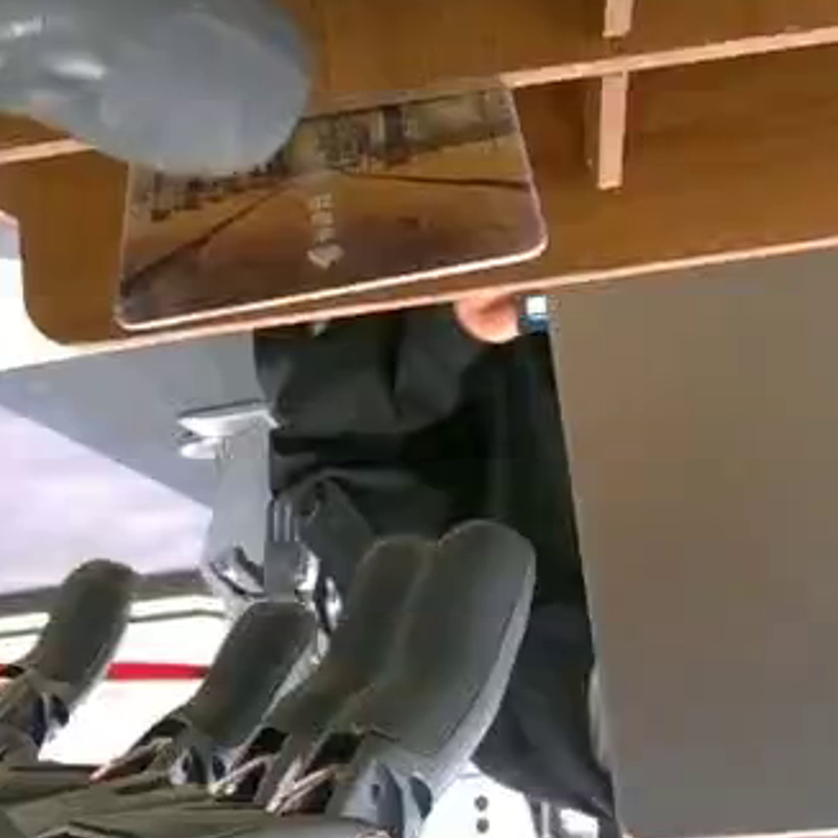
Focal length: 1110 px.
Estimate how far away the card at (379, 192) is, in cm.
14.7
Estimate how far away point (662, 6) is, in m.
0.148
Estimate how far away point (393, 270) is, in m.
0.137
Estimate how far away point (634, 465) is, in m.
0.330
